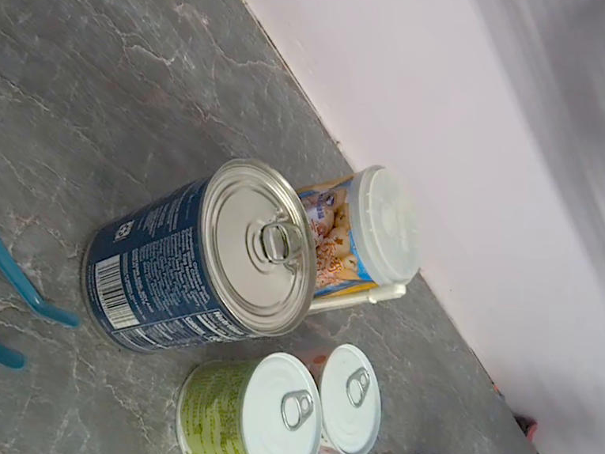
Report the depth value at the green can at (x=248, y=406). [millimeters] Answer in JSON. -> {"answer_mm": 312}
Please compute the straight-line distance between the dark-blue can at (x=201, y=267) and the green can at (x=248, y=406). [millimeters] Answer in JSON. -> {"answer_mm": 105}
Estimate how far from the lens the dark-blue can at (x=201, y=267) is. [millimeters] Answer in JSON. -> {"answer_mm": 243}
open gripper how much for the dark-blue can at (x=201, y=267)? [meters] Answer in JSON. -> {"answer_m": 0.074}
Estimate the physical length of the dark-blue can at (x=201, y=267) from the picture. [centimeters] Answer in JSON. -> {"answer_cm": 13.1}
